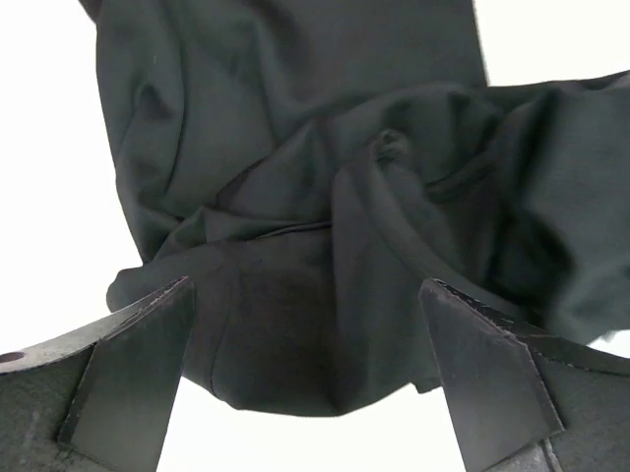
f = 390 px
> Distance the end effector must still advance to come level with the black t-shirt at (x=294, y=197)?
0.069 meters.
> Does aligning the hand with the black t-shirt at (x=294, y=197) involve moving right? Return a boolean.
False
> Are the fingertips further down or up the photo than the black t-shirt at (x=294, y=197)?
Down.
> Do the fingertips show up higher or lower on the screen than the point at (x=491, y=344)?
Higher.
